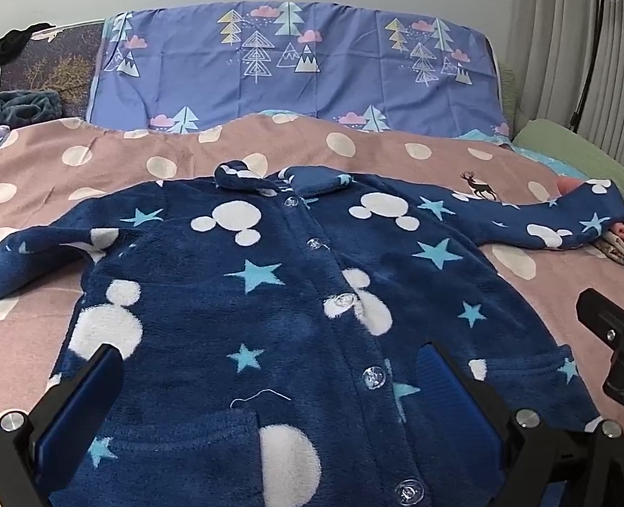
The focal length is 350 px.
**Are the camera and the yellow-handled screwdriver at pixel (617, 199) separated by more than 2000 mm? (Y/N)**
not in this picture

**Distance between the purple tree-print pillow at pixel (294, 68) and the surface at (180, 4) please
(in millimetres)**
~521 mm

